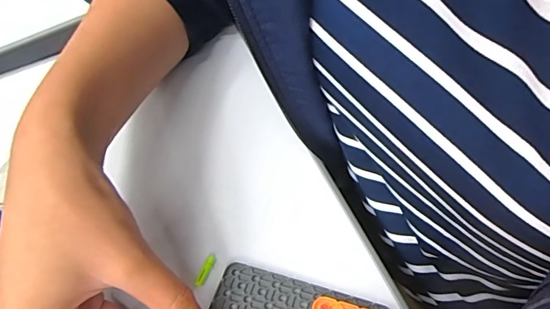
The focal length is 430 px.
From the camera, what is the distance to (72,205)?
206 mm

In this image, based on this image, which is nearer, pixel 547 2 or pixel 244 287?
pixel 547 2

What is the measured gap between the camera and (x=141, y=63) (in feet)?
0.93

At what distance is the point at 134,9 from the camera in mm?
297

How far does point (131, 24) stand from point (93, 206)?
5.20 inches

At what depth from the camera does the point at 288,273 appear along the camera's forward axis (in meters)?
0.25

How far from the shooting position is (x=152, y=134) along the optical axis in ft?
1.07

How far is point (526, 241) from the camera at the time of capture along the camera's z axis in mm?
135

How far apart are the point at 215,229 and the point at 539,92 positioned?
0.688 ft

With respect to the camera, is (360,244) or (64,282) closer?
(64,282)

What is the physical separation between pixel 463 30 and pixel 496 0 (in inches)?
0.55

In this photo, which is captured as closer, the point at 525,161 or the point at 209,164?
the point at 525,161

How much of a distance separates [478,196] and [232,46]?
0.26 m

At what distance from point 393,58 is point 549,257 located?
8.8 centimetres

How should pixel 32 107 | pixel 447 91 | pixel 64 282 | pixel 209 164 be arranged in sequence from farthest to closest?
pixel 209 164 → pixel 32 107 → pixel 64 282 → pixel 447 91

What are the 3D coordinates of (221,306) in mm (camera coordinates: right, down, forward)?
(-30, 87, 248)

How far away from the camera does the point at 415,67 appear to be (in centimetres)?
15.2

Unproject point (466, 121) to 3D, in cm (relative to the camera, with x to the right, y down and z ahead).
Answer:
(6.3, -1.1, 13.8)

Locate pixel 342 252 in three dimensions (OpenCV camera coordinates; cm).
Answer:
(4.1, 5.9, 25.6)

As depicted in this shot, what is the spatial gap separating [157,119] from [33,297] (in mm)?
165

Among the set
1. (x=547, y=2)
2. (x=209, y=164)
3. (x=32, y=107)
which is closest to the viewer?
(x=547, y=2)

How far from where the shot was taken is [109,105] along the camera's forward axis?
256mm

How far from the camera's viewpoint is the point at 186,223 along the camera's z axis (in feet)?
0.93
